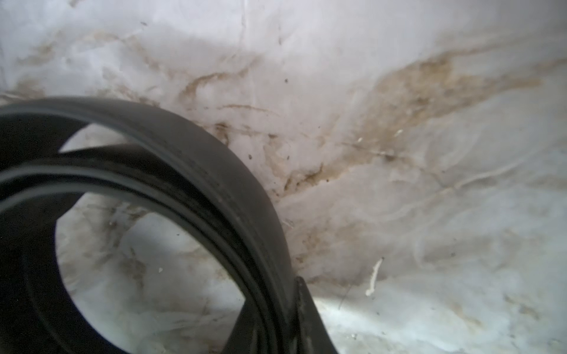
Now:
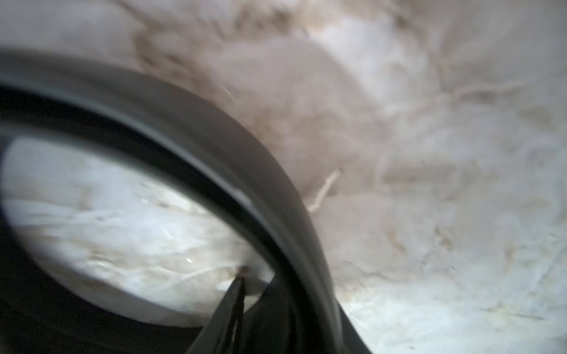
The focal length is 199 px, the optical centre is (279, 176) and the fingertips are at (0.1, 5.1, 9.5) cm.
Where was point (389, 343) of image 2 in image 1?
out of view
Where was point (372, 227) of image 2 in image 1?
[433, 303]
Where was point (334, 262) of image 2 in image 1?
[408, 342]
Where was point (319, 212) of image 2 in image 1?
[375, 295]
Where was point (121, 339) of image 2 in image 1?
out of view
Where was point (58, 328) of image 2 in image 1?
out of view
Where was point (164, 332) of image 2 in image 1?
out of view
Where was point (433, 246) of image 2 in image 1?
[512, 315]
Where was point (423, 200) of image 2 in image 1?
[474, 272]
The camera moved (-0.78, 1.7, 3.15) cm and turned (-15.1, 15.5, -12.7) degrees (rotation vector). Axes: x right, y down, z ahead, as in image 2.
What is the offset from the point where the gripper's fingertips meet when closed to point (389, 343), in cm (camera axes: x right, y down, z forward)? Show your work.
Same point in image 1: out of view, so can't triangulate
Depth: about 11.9 cm
Right of the camera: about 6.7 cm
Down from the camera: about 9.4 cm
From the fingertips = (right, down, depth) - fingertips = (6.7, 9.4, 11.9) - (0.1, 5.1, 9.5) = (6.6, 4.3, 2.4) cm
Would closing now pinch that exact spot? no
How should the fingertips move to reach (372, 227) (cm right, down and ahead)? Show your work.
Same point in image 1: (433, 303)
Lens distortion: small
Corrected for the turn = (433, 303) rotated by (15.1, -15.5, 12.7) degrees = (330, 246)
Parallax in x = 330 - 372 = -42 px
Pixels from centre = 330 - 279 = 51 px
Depth = (focal length * move right - pixels from centre * move ahead) / parallax = (199 * (-0.78) - 51 * 3.15) / (-42) = (-155.22 - 160.65) / (-42) = -315.87 / (-42) = 7.5 cm
Right of the camera: about 3.6 cm
Down from the camera: about 1.8 cm
From the fingertips = (right, down, depth) - fingertips = (3.6, 1.8, 7.5) - (0.1, 5.1, 9.5) = (3.5, -3.3, -2.0) cm
Would closing now pinch that exact spot? no
